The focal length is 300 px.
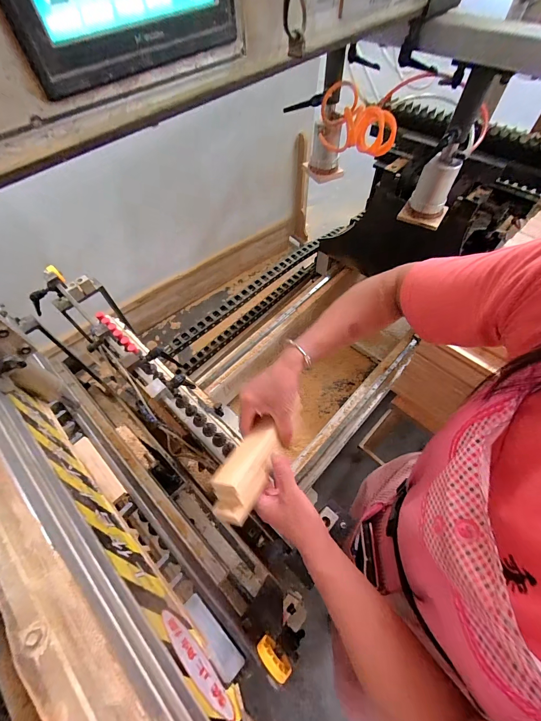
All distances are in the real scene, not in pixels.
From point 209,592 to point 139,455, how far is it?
1.167 ft

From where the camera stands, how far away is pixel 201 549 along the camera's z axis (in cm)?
56.5

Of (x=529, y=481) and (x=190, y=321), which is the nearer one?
(x=529, y=481)

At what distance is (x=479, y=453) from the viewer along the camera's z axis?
0.235m

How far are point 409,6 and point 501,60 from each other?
17.7 cm

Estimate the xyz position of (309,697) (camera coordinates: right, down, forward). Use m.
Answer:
(0.133, 1.147, 1.015)

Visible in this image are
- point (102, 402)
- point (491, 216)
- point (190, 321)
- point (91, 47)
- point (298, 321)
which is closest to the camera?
point (91, 47)

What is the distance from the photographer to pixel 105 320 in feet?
2.567

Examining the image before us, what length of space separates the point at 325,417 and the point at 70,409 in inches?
46.09

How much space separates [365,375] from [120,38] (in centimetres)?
153.6

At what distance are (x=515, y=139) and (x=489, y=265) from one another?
118.0cm

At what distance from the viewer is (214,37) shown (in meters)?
0.298

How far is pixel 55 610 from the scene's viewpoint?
0.669 feet

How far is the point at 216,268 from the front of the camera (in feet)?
6.161

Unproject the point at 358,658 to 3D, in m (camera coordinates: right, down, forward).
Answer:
(0.089, 0.302, 0.303)

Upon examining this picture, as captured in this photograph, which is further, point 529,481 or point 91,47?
point 91,47

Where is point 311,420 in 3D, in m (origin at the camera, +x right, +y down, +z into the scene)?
(0.205, 0.302, 1.501)

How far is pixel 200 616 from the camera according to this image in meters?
0.396

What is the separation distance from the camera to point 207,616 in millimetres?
400

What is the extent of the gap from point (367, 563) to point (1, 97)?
63.5cm

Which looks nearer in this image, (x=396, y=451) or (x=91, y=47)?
(x=91, y=47)

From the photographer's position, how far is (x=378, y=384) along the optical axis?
1262 mm

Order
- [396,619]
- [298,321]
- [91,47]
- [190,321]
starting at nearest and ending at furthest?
[91,47] → [396,619] → [298,321] → [190,321]
